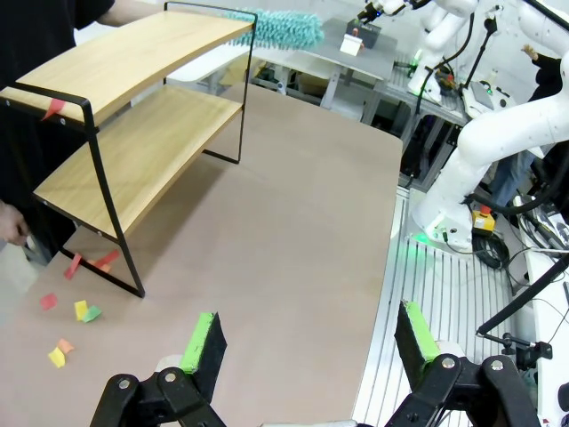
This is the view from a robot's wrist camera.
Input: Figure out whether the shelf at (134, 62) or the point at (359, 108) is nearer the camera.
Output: The shelf at (134, 62).
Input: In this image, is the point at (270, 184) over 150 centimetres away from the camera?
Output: No.
